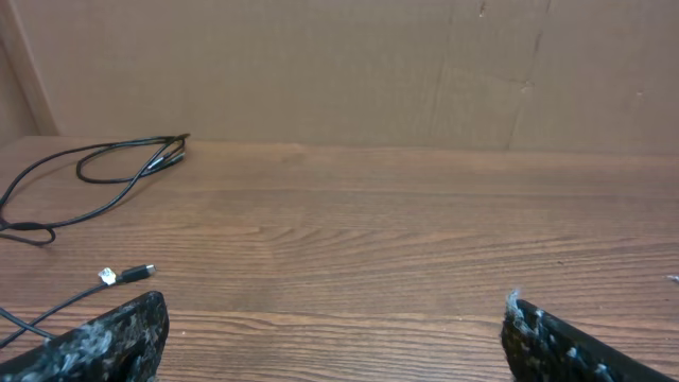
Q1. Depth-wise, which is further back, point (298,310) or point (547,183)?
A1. point (547,183)

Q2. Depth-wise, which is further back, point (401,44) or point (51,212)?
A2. point (401,44)

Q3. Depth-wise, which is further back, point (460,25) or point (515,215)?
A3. point (460,25)

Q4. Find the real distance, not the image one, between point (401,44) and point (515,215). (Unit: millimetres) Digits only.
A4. 311

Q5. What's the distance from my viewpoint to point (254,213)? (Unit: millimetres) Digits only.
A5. 427

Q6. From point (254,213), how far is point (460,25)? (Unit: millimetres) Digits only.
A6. 420

